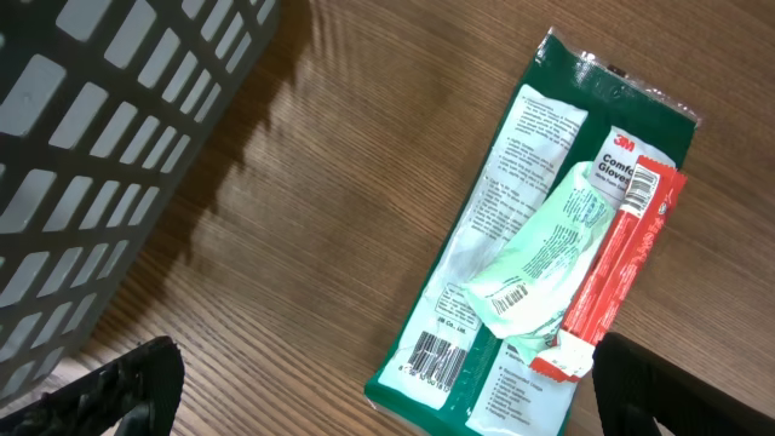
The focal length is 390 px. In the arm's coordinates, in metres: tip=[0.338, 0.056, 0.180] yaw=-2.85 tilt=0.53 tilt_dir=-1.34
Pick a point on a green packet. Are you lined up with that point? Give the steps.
Green packet: at (455, 383)
Spot straight below the gripper: (378, 285)
Gap right in the picture: about 0.054 m
Gap up in the picture: about -0.065 m
Picture right, in the arm's axes = (cos(yaw), sin(yaw)) = (cos(-2.85), sin(-2.85)) = (-0.958, -0.287)
Picture up, in the arm's axes = (-sin(yaw), cos(yaw)) = (0.287, -0.958)
Move = gap right * picture right + gap up * picture up = 0.054 * (-0.958, -0.287) + (-0.065) * (0.287, -0.958) = (-0.070, 0.047) m
Goal = tip + move = (0.338, 0.056) + (-0.070, 0.047) = (0.268, 0.103) m
Length of the move = sqrt((-0.070)^2 + 0.047^2) = 0.084 m
Lined up (within 0.02 m)? 0.084 >= 0.02, so no
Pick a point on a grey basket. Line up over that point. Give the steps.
Grey basket: at (125, 70)
Spot straight below the gripper: (378, 285)
Gap right in the picture: about -0.112 m
Gap up in the picture: about 0.101 m
Picture right, in the arm's axes = (cos(yaw), sin(yaw)) = (cos(-2.85), sin(-2.85)) = (-0.958, -0.287)
Picture up, in the arm's axes = (-sin(yaw), cos(yaw)) = (0.287, -0.958)
Move = gap right * picture right + gap up * picture up = -0.112 * (-0.958, -0.287) + 0.101 * (0.287, -0.958) = (0.136, -0.065) m
Goal = tip + move = (0.338, 0.056) + (0.136, -0.065) = (0.474, -0.009) m
Length of the move = sqrt(0.136^2 + (-0.065)^2) = 0.151 m
Lined up before the move (within 0.02 m)? 0.151 >= 0.02, so no
